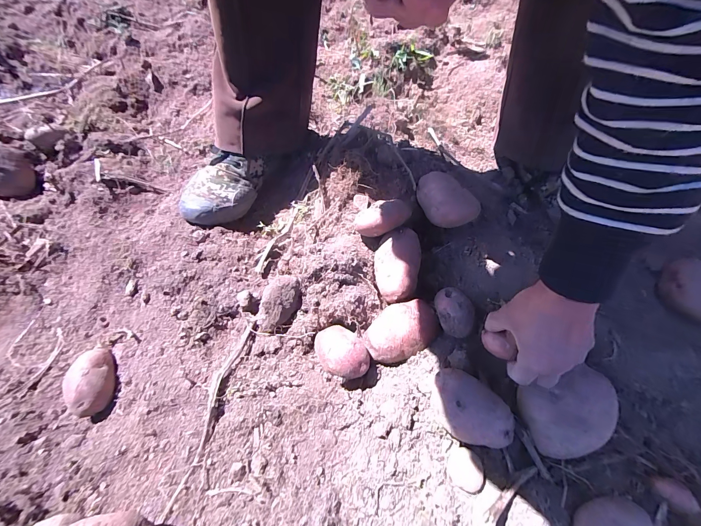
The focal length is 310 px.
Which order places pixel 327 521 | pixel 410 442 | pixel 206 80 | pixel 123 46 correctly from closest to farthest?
pixel 327 521
pixel 410 442
pixel 206 80
pixel 123 46

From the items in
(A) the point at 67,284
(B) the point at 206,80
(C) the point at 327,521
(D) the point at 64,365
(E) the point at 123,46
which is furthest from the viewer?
(E) the point at 123,46

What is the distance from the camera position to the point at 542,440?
31.6 cm

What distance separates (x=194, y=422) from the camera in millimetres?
320

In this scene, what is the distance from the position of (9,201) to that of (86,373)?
15.73 inches

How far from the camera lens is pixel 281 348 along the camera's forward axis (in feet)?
1.198

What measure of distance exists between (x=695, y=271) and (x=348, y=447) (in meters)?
0.457

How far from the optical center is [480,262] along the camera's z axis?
0.401 m

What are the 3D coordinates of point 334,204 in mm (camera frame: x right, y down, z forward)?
(-23, -85, 459)

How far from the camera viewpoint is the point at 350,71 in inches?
26.56

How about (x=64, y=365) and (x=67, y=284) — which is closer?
(x=64, y=365)

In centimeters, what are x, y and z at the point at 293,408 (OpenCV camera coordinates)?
(-5.9, 15.1, 32.7)

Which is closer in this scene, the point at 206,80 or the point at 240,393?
the point at 240,393

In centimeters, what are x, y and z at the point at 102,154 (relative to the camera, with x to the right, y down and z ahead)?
(-42.0, -18.4, 53.2)

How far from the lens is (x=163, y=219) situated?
43.2 centimetres

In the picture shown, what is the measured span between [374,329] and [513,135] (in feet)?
1.098

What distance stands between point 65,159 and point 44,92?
30.4cm

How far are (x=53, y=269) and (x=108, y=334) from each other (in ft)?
0.490

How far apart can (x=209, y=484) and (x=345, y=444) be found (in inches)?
5.15

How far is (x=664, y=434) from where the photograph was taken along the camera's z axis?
334 mm

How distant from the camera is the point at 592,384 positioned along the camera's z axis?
31.4 centimetres

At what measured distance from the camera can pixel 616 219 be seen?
0.687 ft

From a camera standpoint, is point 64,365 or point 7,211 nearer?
point 64,365
